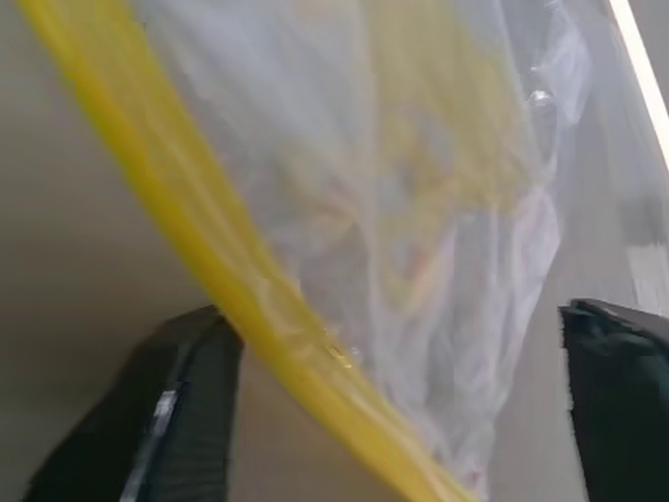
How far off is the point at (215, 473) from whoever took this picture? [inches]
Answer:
3.1
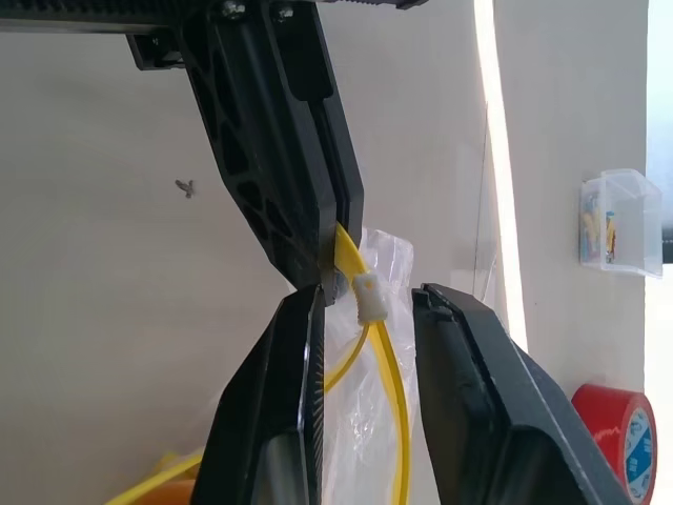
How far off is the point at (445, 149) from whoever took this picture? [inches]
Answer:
11.6
